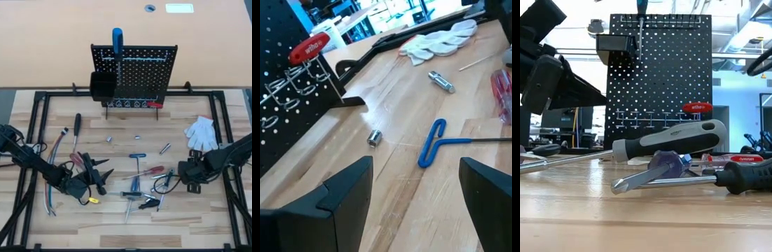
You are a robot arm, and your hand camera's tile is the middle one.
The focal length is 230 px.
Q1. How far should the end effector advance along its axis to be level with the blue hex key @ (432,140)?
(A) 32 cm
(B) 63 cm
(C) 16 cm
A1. (C) 16 cm

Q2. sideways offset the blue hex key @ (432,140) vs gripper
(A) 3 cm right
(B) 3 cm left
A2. (A) 3 cm right

